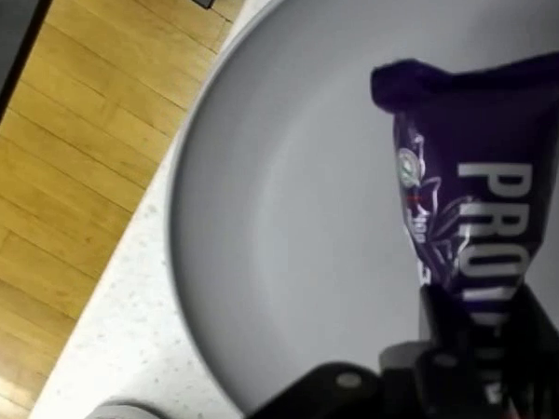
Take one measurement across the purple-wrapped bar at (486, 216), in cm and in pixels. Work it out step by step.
True span ≈ 5.5 cm
Endpoints: (478, 70), (493, 327)
Span in pixels = sqrt((493 - 478)^2 + (327 - 70)^2) = 257 px
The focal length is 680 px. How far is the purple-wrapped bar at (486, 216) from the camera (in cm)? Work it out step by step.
Distance = focal length * true span / span in pixels = 680 * 5.5 / 257 = 14.6 cm
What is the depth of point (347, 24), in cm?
24.0
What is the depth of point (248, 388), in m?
0.31
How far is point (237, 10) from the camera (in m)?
1.10
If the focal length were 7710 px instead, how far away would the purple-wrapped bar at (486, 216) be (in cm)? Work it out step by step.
Distance = focal length * true span / span in pixels = 7710 * 5.5 / 257 = 165.0 cm
